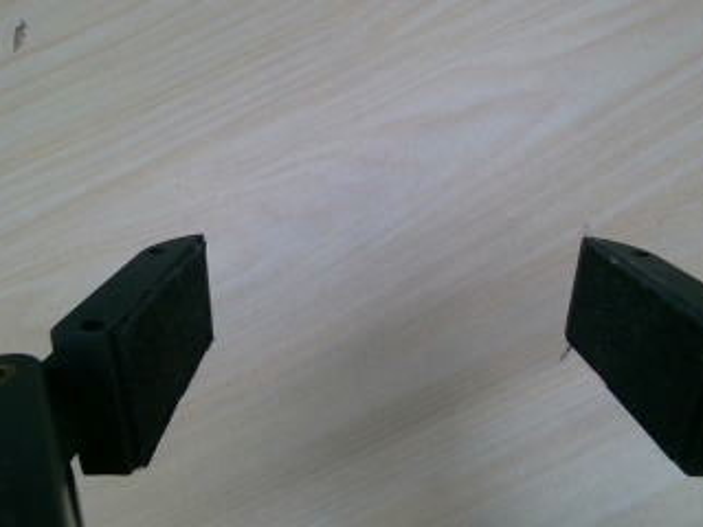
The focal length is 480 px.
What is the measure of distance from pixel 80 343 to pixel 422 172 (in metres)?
0.139

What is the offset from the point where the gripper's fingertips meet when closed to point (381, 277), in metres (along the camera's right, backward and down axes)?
(-0.001, -0.062, -0.001)

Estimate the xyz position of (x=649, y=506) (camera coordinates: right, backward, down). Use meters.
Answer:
(0.093, -0.147, 0.076)

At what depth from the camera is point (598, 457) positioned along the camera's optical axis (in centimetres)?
15.2

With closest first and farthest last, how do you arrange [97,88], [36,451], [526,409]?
[36,451], [526,409], [97,88]

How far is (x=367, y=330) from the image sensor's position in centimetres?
17.0

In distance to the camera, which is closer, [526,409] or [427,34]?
[526,409]

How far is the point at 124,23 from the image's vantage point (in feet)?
0.711

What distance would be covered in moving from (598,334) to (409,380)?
0.079 meters

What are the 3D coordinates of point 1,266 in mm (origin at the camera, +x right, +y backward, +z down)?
(-143, -194, 1)

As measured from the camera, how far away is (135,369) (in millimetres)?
74

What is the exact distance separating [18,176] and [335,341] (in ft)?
0.508

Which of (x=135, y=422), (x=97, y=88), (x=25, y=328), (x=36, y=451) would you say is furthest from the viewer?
(x=97, y=88)

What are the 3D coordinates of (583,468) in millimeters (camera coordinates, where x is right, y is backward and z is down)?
(75, -152, 66)

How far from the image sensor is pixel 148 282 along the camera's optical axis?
0.275ft

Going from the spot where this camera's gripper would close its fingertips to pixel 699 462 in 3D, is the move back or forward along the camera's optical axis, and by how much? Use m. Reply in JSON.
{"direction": "back", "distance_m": 0.039}

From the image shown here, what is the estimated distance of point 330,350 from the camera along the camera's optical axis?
0.170 meters

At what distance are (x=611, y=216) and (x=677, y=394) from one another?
110mm

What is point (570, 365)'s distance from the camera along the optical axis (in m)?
0.160

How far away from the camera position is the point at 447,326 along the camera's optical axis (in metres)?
0.167

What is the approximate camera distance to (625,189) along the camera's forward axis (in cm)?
17.2

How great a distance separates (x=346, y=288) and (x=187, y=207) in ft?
0.238

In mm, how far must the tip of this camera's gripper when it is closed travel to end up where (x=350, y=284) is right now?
64

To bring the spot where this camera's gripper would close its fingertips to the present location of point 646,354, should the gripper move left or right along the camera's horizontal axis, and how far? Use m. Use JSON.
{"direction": "right", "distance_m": 0.040}

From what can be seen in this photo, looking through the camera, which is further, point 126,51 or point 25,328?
point 126,51

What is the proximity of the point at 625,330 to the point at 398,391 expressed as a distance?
0.294 ft

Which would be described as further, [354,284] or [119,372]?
[354,284]
